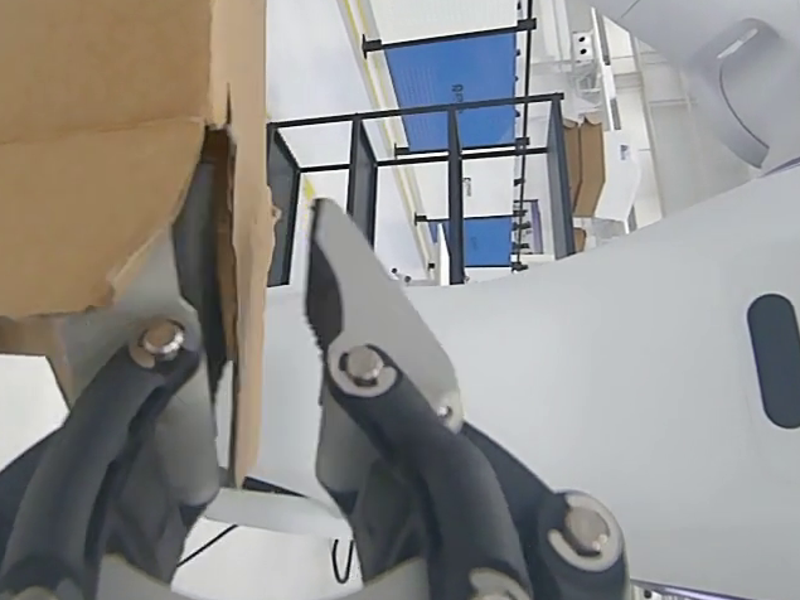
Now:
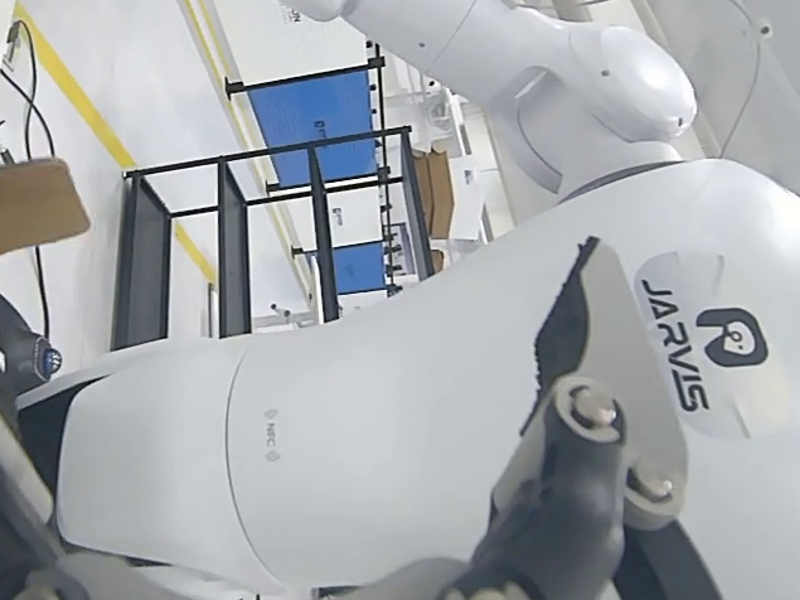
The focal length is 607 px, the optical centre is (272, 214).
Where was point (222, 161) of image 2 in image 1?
[357, 119]
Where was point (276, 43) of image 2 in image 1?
[417, 0]
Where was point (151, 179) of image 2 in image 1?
[285, 133]
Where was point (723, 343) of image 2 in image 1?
out of view
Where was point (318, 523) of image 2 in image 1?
hidden
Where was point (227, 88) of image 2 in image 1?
[364, 46]
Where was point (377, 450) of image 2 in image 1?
[529, 415]
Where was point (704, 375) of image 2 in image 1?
out of view
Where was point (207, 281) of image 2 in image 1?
hidden
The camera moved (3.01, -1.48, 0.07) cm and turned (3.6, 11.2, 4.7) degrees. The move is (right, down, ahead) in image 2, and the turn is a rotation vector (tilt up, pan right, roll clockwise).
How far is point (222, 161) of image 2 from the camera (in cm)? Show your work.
Match in image 1: (357, 119)
Lens distortion: small
Without the rotation = (357, 119) rotated by (-3.6, -11.2, -4.7) degrees = (231, 157)
Disparity in x = 231 - 222 = 9 px, too small to triangulate
Depth ≈ 226.0 cm
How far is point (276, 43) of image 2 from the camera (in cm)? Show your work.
Match in image 1: (417, 0)
Lens distortion: small
Without the rotation = (417, 0) rotated by (-3.6, -11.2, -4.7) degrees = (279, 41)
Disparity in x = 279 - 276 = 3 px, too small to triangulate
Depth ≈ 392.5 cm
